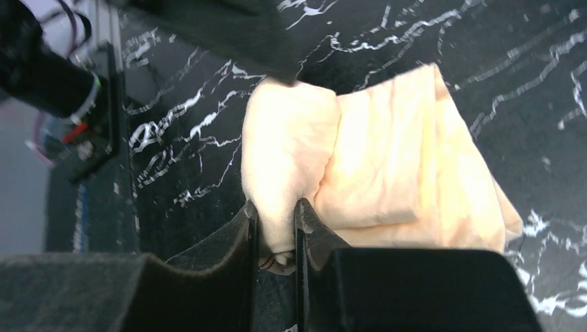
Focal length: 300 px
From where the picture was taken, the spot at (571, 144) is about 13 cm away.
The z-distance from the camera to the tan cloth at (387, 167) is 13 cm.
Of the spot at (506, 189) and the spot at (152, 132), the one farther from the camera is the spot at (152, 132).
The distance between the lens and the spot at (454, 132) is 13 cm.
